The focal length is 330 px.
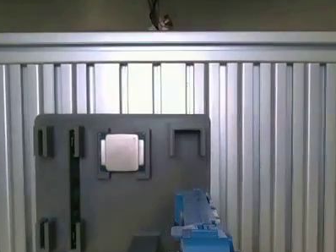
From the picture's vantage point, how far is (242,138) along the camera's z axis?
397 millimetres

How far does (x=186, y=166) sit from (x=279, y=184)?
0.116 metres

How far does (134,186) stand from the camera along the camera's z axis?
38.9 centimetres

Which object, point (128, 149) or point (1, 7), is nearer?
point (128, 149)

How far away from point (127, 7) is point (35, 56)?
3.023ft

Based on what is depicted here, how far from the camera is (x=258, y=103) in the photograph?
15.77 inches

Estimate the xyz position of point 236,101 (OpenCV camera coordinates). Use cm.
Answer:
(8.2, -2.9, 39.9)

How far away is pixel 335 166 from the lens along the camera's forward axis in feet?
1.287

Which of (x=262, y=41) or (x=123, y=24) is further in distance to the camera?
(x=123, y=24)

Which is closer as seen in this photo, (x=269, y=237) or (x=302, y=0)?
(x=269, y=237)

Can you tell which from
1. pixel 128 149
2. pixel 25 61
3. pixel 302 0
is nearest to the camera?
pixel 128 149

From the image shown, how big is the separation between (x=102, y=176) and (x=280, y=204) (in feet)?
0.705

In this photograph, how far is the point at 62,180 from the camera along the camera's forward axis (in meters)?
0.390

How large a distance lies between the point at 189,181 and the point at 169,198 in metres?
0.031

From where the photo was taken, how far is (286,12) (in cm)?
124.3

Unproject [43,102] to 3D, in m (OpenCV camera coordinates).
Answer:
(-0.148, -0.028, 0.403)

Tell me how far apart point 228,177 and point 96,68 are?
0.666 feet

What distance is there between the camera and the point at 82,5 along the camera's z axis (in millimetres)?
1265

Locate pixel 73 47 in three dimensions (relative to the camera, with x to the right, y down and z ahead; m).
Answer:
(-0.112, -0.093, 0.410)

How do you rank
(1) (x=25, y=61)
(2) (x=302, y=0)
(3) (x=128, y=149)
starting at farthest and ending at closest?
(2) (x=302, y=0) > (1) (x=25, y=61) > (3) (x=128, y=149)

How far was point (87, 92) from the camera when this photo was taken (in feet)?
1.323

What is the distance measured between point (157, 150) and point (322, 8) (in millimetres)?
1131

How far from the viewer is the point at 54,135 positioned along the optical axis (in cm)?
39.1
